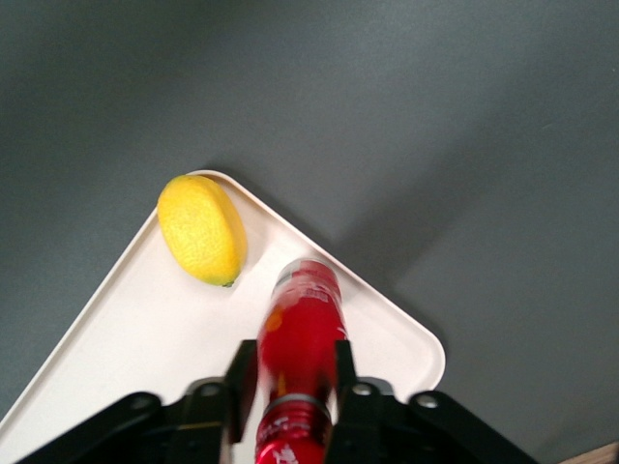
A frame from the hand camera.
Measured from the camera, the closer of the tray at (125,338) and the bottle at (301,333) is the bottle.
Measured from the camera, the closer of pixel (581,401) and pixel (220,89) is pixel (220,89).
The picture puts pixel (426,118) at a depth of 28.5 cm.
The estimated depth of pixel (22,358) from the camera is 30.5 cm.
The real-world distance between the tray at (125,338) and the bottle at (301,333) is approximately 20.1 cm.
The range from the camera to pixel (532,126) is 28.8 cm.
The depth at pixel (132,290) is 29.9 cm.
